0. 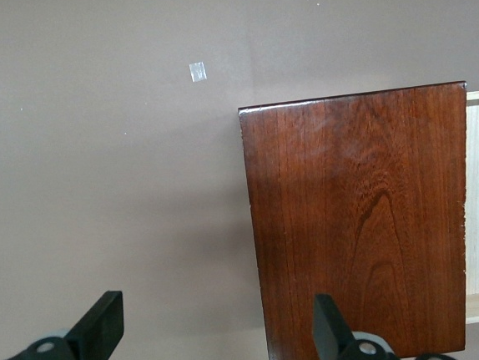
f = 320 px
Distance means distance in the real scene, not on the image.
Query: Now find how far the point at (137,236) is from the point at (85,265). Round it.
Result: About 12 cm apart.
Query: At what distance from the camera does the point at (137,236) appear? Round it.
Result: Roughly 60 cm.
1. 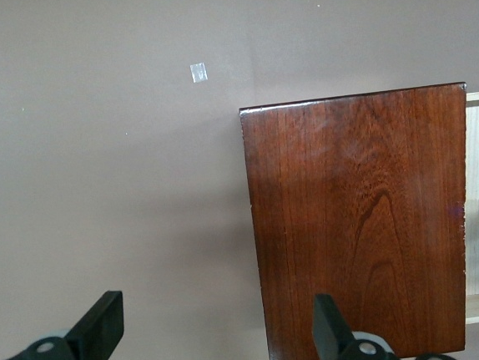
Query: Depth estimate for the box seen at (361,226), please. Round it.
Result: 39 cm, roughly.
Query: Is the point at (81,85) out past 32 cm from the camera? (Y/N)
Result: Y
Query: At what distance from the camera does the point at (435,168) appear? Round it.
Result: About 37 cm from the camera.
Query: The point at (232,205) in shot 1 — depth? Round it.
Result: The camera is 60 cm from the point at (232,205) in shot 1.
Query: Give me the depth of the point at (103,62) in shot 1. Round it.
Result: 55 cm from the camera.
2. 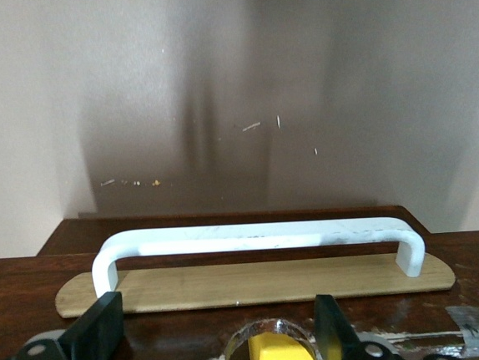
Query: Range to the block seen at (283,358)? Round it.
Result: Close to 16 cm.
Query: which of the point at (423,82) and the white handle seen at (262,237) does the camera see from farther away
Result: The point at (423,82), by depth.
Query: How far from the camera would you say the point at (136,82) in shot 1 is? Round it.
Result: I'd estimate 55 cm.
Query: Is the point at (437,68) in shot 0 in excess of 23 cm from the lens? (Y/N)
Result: Y
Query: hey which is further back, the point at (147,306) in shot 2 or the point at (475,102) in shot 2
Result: The point at (475,102) in shot 2 is the more distant one.
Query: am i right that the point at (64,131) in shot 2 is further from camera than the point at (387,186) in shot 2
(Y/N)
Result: N
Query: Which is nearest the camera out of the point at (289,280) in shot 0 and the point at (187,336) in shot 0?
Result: That would be the point at (289,280) in shot 0.
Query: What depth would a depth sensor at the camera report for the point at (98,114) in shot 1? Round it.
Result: I'd say 56 cm.
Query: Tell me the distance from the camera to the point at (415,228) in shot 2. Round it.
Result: Its depth is about 30 cm.
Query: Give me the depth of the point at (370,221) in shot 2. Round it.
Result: Around 17 cm.
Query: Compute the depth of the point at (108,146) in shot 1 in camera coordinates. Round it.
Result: Estimated at 57 cm.
